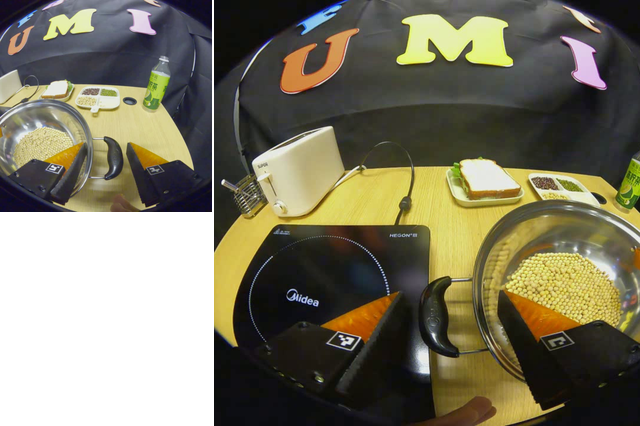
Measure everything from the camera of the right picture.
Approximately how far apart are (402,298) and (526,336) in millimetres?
101

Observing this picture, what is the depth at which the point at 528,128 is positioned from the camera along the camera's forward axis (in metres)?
0.457

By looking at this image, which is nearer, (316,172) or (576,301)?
(576,301)

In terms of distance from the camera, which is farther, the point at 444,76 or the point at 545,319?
the point at 444,76

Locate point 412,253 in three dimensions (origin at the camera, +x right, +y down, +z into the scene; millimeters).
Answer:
(-16, 49, 199)

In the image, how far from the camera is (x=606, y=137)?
364 mm

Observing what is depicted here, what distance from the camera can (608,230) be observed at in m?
0.169

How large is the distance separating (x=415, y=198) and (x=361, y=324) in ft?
0.960

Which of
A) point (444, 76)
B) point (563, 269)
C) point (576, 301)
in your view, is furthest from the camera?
point (444, 76)

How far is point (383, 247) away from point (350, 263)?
1.73 inches

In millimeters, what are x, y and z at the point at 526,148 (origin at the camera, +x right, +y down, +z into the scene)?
(299, -231, 497)

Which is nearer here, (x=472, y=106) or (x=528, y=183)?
(x=528, y=183)

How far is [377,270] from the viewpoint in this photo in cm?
18.2

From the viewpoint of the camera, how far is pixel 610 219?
0.165 meters

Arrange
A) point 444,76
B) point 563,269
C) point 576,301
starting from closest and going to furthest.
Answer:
point 576,301, point 563,269, point 444,76

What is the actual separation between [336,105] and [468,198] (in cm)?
52.2

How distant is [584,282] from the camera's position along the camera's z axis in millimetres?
156

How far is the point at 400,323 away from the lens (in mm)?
121

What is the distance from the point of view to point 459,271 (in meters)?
0.218

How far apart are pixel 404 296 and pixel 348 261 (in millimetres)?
81

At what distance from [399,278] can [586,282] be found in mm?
222

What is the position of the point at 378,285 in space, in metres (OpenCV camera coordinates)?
(-0.049, 0.078, 0.166)

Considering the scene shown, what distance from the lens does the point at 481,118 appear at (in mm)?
477
